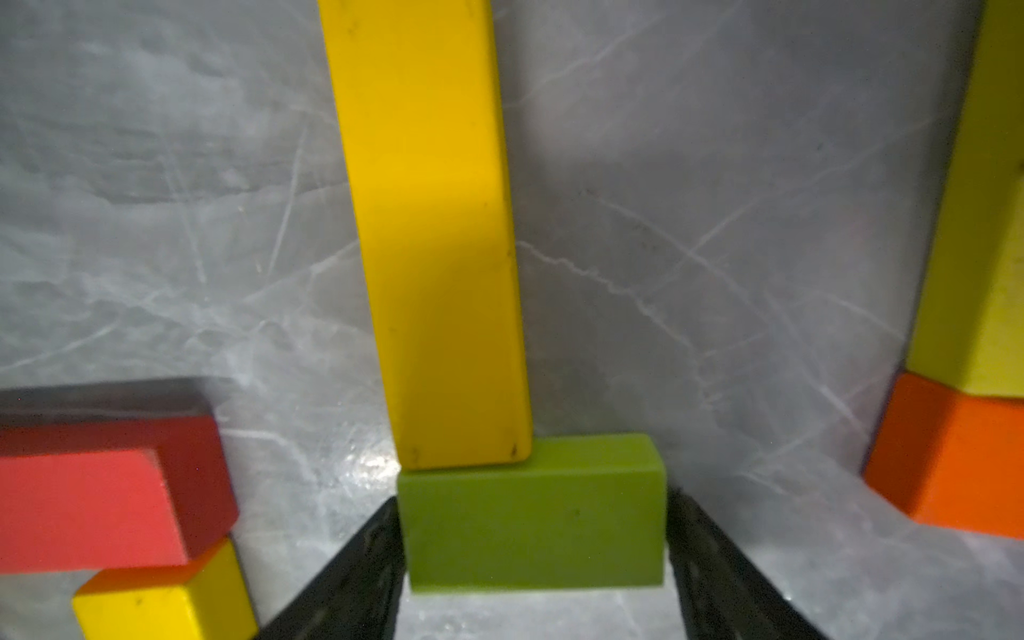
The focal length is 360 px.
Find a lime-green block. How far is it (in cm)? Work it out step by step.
Pixel: (532, 516)
Endpoints: (400, 518), (666, 509)
Apparent size = √((666 - 400)² + (518 - 509)²) = 266 px
Physical size ≈ 5.9 cm
Distance = focal length × physical size / apparent size = 360 × 5.9 / 266 = 8.0 cm
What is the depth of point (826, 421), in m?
0.091
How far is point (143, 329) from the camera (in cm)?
8.9
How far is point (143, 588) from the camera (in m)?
0.087
